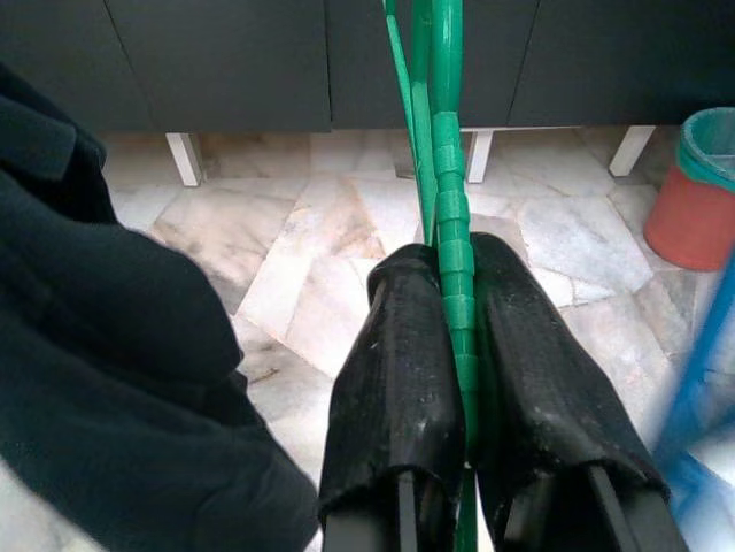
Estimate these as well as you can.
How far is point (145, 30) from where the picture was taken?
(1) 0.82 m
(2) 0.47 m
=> (1) 0.82 m
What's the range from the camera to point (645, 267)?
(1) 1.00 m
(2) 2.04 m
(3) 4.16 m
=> (1) 1.00 m
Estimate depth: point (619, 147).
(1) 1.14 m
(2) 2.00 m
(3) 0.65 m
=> (1) 1.14 m
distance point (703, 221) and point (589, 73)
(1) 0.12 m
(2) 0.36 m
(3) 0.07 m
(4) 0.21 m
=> (2) 0.36 m
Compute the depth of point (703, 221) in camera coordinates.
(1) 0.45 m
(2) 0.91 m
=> (2) 0.91 m
